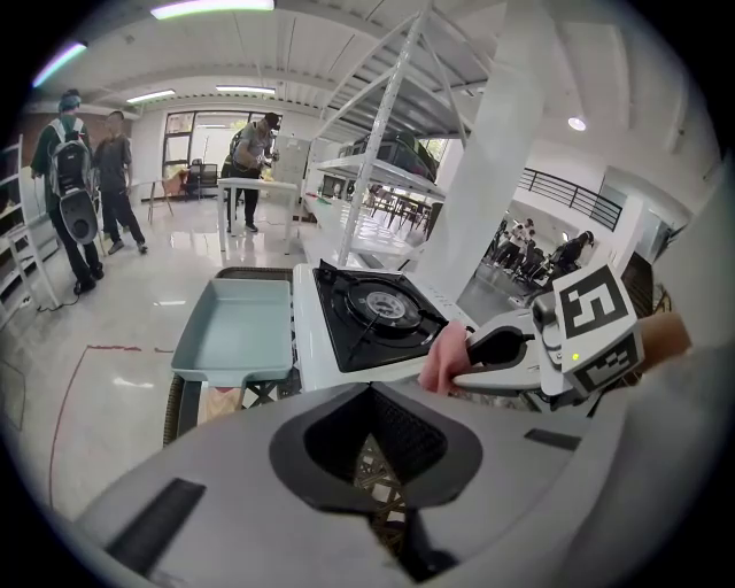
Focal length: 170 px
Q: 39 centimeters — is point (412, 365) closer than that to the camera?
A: Yes.
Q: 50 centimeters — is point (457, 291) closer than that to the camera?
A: No.
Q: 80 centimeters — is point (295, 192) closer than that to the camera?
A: No.
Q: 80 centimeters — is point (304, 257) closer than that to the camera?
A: No.
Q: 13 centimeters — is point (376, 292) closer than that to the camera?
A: No.
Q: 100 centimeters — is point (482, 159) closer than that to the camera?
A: Yes.
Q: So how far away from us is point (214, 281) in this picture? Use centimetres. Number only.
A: 26.6
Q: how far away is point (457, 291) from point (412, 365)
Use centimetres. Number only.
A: 90.1
